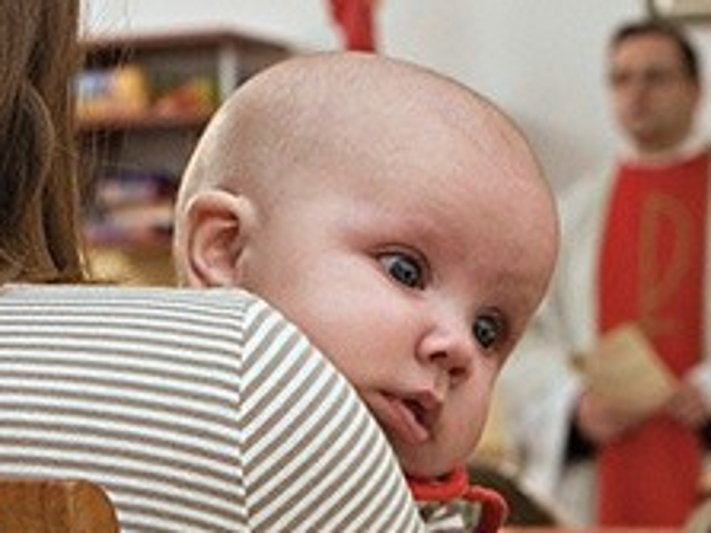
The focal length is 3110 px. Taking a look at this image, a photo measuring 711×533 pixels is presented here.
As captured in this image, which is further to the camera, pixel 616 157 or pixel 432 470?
pixel 616 157

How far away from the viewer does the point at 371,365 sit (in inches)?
63.5

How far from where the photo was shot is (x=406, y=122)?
1.70m

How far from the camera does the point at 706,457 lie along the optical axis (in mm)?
7732

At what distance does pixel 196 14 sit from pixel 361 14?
2.88 feet

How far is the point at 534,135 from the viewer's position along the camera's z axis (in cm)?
853

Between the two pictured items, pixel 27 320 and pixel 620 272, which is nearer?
pixel 27 320

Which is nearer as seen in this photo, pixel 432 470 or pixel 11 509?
pixel 11 509

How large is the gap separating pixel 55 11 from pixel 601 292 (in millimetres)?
6565

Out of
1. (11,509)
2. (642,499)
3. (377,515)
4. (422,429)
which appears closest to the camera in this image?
(11,509)

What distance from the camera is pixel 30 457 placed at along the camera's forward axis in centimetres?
131

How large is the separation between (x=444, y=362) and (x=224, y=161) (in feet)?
0.65

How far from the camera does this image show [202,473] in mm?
1298

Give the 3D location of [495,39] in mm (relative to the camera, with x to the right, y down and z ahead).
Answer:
(387, -624, 8551)

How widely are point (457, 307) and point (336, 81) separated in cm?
16

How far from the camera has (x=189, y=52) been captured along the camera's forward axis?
28.5ft

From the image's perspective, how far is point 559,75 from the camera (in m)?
8.51

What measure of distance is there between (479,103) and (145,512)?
514mm

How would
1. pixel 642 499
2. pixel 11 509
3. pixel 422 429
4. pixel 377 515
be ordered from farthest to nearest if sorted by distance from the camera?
1. pixel 642 499
2. pixel 422 429
3. pixel 377 515
4. pixel 11 509

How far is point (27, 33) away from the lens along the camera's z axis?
1.46 m

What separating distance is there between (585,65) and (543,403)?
1.20 meters

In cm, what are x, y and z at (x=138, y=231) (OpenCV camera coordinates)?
(-59, -10, 846)

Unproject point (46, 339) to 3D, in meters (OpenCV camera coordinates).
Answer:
(-0.13, 0.03, 1.33)
